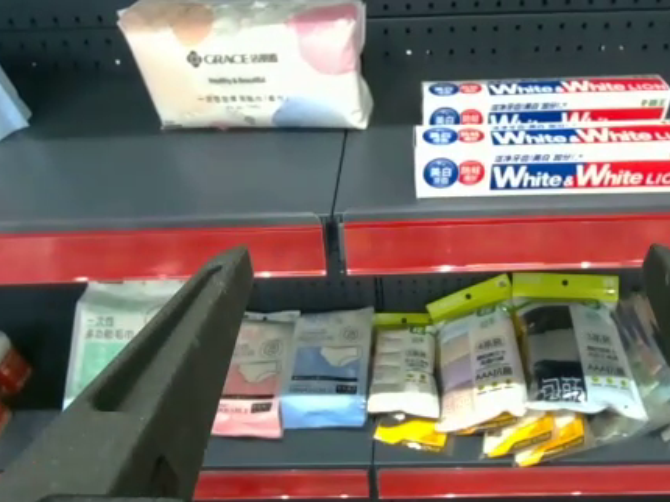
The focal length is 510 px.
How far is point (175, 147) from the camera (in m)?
0.46
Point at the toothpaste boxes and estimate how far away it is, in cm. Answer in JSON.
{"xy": [560, 158], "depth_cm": 35.3}
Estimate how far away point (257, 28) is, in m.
0.41
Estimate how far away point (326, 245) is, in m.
0.37
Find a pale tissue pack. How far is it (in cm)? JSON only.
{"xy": [245, 63], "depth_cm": 42.2}
